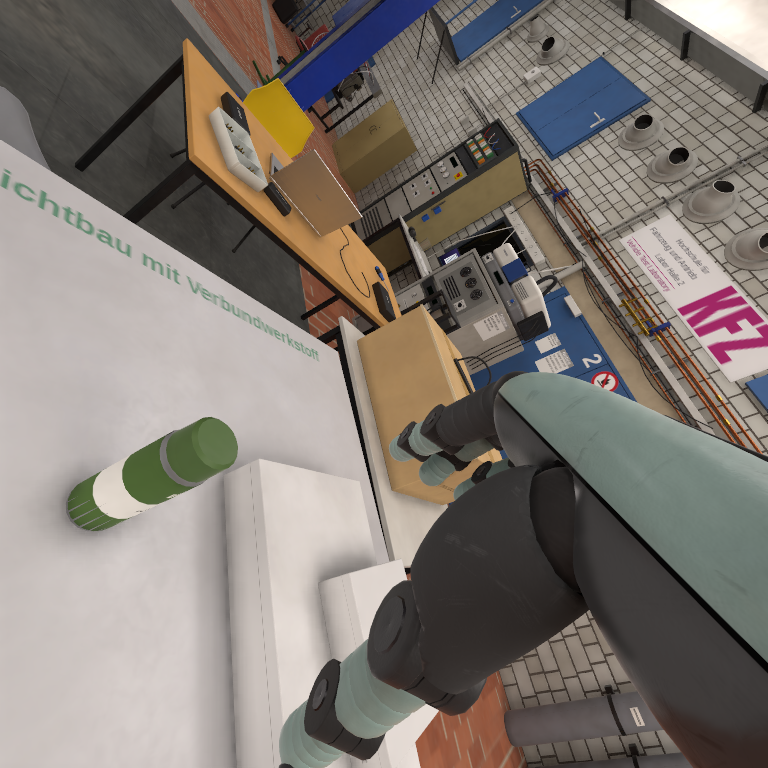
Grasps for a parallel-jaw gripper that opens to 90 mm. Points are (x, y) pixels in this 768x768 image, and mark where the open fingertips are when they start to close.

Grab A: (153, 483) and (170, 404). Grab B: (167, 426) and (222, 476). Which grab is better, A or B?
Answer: B

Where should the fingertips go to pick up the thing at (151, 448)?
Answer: [[176, 420], [213, 486]]

